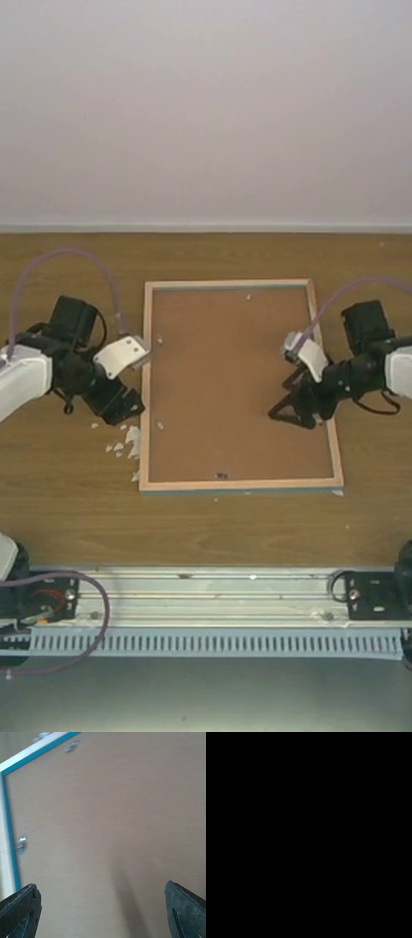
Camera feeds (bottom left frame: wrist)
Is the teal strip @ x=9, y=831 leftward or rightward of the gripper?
left
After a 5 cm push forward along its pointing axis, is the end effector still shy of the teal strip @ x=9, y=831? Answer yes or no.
yes
